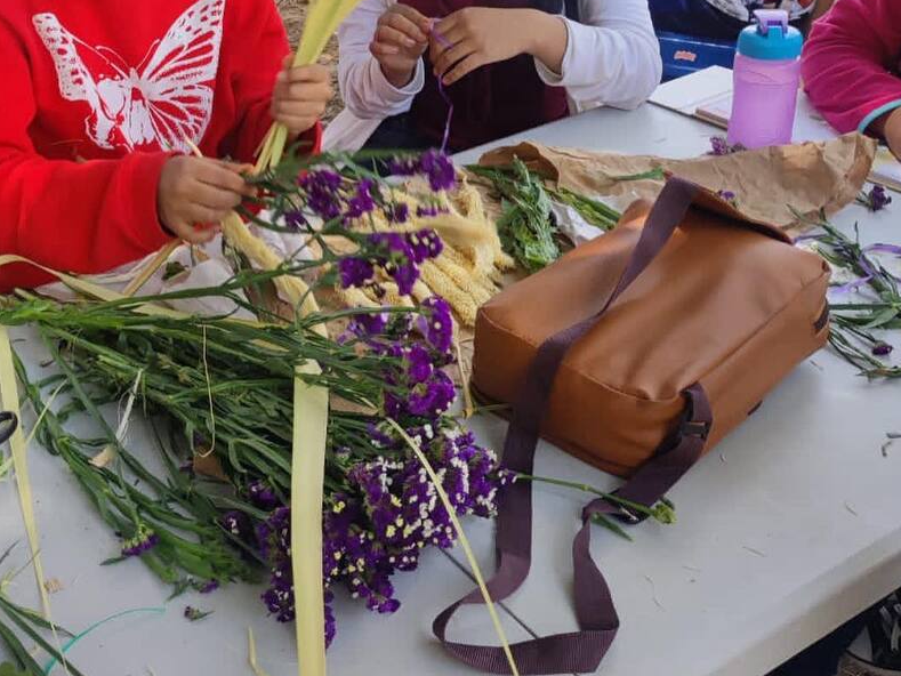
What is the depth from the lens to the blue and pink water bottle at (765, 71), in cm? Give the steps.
Edges: (771, 10), (759, 148)
Physical size across the line of sight: about 21.8 cm
Size in the image = sqrt((771 - 759)^2 + (148 - 10)^2) = 139 px
Focal length: about 1160 px
Distance from the camera = focal length * physical size / size in the image = 1160 * 21.8 / 139 = 181.9 cm
